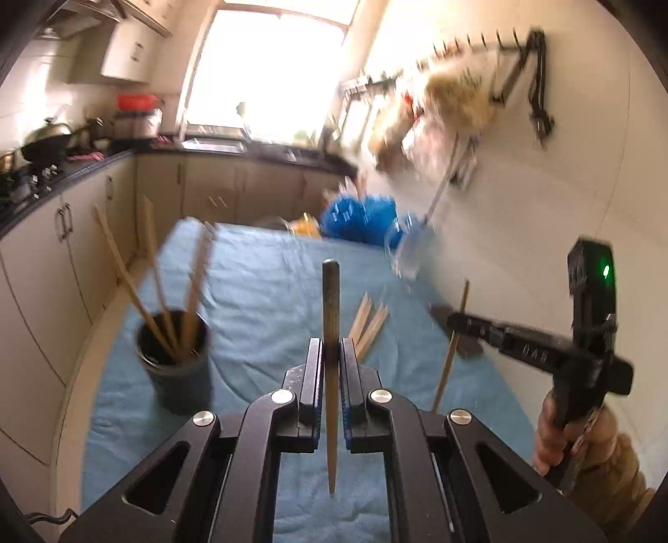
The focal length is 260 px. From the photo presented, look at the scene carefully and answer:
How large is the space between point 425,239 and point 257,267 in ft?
1.44

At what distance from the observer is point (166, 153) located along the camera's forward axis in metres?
1.17

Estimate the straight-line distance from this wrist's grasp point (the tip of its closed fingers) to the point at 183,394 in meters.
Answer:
0.19

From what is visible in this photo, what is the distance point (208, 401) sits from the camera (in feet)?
0.84

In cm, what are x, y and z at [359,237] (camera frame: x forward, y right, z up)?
(96.6, 10.6, 16.3)

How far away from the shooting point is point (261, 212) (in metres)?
1.56

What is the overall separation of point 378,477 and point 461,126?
2.839ft

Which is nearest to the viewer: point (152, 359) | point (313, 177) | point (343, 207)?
point (152, 359)

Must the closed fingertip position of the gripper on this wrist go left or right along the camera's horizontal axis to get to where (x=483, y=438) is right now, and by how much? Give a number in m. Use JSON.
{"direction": "right", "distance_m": 0.042}

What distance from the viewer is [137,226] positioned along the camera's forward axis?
1364 millimetres

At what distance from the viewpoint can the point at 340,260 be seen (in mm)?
669

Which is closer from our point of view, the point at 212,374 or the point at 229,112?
the point at 212,374

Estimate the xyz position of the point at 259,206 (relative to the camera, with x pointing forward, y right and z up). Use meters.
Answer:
(1.540, -0.455, 0.464)

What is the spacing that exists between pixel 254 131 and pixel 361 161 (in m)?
0.96

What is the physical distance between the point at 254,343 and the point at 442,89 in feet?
2.63

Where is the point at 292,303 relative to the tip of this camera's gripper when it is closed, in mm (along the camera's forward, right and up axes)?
(339, -72, -9)

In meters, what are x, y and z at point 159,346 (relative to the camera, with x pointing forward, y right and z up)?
(0.227, -0.187, -0.073)

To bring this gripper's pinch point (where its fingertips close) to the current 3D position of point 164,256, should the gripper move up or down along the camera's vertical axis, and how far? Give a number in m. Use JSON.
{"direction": "up", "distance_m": 0.084}

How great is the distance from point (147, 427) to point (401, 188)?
1.19m

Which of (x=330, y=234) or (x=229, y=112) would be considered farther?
(x=229, y=112)

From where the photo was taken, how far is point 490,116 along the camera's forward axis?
56.0 cm

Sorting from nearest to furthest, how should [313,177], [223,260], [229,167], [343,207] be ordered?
[223,260] → [343,207] → [229,167] → [313,177]

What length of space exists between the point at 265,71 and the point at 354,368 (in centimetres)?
224.9

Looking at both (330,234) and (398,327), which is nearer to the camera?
(398,327)

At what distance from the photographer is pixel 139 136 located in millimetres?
1029

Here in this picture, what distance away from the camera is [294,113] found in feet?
5.75

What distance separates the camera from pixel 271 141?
151.3 centimetres
